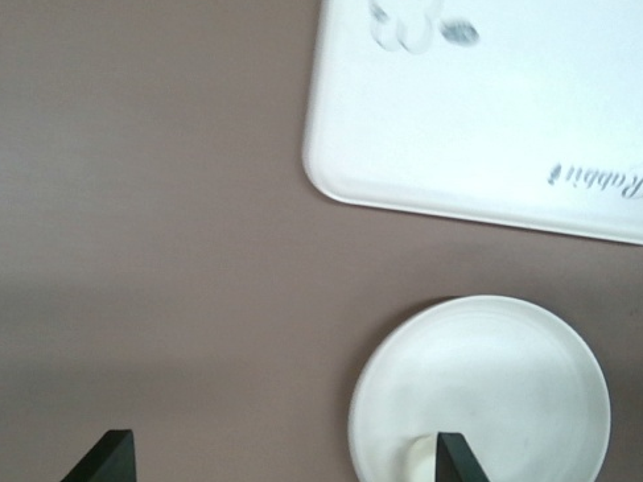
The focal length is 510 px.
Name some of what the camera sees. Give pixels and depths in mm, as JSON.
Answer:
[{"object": "bun", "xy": [419, 473], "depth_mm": 395}, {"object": "plate", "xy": [498, 396], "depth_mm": 400}]

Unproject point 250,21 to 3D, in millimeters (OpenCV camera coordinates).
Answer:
(-53, -163, 389)

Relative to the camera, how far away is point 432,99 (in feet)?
1.281

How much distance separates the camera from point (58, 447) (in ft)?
1.278

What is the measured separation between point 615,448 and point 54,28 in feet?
1.787

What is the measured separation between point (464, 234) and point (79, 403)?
0.327 meters

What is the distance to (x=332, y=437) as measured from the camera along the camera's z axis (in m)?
0.397

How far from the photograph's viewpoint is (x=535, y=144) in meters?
0.395

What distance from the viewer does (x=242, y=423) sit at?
39.4 cm

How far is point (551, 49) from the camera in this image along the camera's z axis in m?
0.395

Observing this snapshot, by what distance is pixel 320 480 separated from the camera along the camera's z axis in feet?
1.302

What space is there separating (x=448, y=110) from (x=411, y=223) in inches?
3.52

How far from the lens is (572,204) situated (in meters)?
0.397

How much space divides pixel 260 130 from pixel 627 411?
1.203ft

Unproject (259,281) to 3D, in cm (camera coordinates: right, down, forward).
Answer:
(-4.8, 3.2, 39.2)
